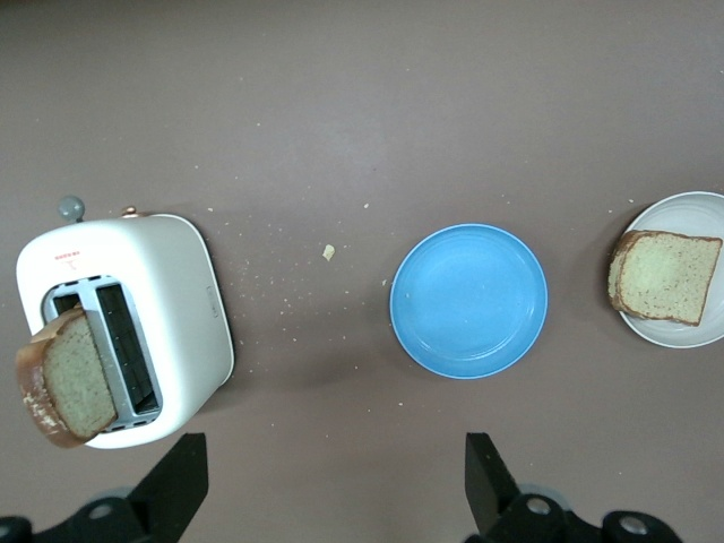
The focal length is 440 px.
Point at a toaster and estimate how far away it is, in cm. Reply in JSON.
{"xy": [137, 270], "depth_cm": 40.3}
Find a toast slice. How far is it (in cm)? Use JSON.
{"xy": [61, 378], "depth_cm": 36.1}
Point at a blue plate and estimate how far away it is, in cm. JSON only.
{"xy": [468, 299], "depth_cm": 56.7}
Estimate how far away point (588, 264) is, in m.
0.57
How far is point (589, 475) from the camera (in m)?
0.61
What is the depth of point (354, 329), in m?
0.58
